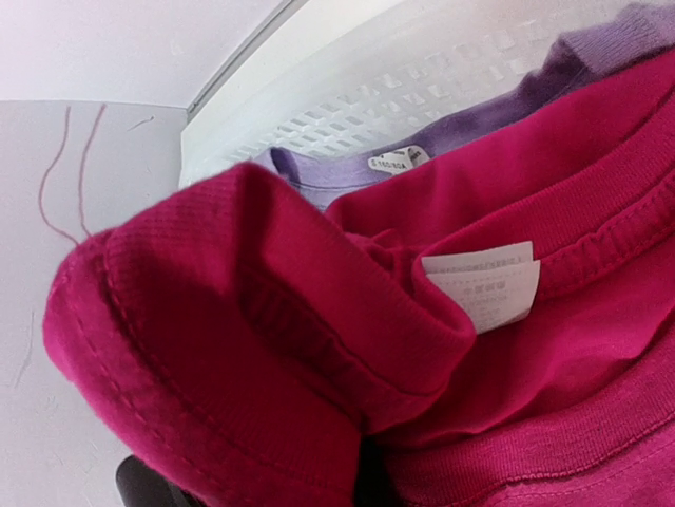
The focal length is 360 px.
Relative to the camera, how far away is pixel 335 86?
0.400 feet

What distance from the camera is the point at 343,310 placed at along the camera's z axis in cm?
6.0

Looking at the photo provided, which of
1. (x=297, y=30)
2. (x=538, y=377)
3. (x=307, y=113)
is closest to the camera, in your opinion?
(x=538, y=377)

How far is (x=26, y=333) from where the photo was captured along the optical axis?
37.3 cm

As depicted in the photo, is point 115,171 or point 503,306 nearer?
point 503,306

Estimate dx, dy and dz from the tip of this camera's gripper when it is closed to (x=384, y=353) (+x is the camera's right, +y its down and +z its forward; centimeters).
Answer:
(0.9, -3.4, -3.1)

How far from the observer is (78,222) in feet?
1.441

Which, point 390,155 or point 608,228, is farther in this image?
point 390,155

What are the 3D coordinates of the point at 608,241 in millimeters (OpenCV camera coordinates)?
(61, -3, 64)

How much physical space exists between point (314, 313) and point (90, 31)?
45.2 cm

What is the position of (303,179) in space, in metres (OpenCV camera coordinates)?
(-0.014, -0.040, 0.188)

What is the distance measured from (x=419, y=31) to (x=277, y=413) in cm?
10.1

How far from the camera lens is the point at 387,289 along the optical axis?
0.061 metres

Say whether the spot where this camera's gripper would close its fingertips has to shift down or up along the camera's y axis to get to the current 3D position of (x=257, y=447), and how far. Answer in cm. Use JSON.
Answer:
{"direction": "up", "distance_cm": 2.1}

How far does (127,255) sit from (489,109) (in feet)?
0.374

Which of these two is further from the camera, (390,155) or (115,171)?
(115,171)

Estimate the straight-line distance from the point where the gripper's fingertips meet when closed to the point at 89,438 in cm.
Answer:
52.5

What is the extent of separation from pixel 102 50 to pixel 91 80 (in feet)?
0.267

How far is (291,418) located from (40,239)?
0.529 metres

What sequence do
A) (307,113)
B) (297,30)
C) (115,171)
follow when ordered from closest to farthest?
(307,113), (297,30), (115,171)

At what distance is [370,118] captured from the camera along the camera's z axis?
0.139 m

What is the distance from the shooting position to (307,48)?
0.933 ft

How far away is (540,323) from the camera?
0.075 m

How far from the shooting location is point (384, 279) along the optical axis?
6.1 centimetres

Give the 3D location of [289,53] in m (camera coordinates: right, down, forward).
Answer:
(-0.038, -0.189, 0.305)

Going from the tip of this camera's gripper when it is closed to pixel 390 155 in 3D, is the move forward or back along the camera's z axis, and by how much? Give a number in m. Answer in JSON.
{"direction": "forward", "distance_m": 0.055}

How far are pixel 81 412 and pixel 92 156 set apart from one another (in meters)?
0.381
